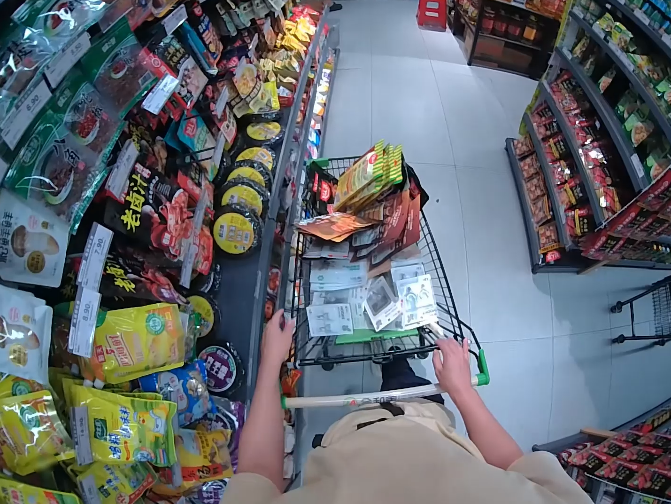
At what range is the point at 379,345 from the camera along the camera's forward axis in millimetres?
1463

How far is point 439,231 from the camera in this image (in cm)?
180.3

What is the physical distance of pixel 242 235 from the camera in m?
1.043

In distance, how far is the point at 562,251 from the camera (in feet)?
4.430

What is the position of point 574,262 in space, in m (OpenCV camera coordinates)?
(1.638, 0.064, 1.474)

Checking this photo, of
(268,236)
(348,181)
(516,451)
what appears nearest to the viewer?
(516,451)

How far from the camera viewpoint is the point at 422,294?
0.912m

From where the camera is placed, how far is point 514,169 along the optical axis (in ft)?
5.843

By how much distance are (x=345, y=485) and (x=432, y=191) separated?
1.906 metres

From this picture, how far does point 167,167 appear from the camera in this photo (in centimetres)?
75.8

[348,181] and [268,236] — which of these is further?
[268,236]

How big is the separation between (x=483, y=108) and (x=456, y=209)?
119.1cm

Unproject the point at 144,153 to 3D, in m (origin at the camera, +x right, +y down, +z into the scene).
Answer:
(-0.491, -0.254, 0.591)

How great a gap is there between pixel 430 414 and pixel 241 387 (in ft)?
2.228

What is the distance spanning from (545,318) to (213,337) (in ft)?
6.319

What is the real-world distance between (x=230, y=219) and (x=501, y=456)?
3.527 ft

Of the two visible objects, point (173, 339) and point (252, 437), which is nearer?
point (252, 437)

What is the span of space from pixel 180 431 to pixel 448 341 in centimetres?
71.8

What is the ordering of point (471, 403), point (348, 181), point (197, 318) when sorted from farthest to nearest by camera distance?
point (348, 181) → point (197, 318) → point (471, 403)

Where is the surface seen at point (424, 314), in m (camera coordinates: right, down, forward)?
(0.291, 0.207, 0.904)

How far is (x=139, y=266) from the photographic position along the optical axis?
1.684 ft

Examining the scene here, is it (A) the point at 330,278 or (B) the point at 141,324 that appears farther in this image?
(A) the point at 330,278

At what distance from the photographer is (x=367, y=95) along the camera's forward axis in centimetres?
224.9
